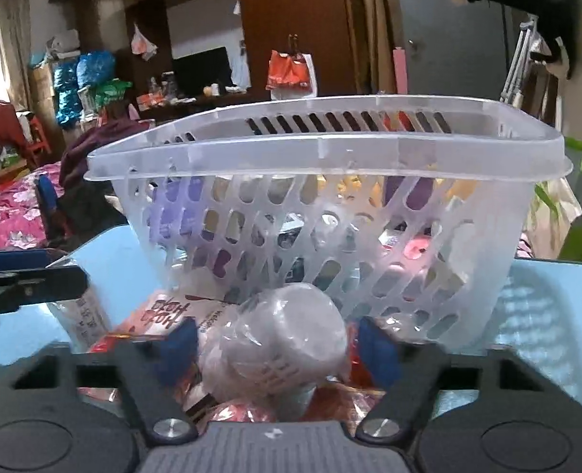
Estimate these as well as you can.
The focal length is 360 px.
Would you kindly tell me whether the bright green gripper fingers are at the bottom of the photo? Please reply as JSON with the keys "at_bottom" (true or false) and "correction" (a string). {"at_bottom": true, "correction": "The gripper fingers at the bottom are black, not bright green."}
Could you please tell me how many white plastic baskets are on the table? Just one.
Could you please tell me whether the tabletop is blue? Yes, it is.
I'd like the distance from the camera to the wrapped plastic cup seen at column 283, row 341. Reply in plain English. Its depth is about 0.11 m.
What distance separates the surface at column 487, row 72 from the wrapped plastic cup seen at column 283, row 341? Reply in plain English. They're about 2.67 m apart.
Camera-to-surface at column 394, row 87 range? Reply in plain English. Close to 2.38 m.
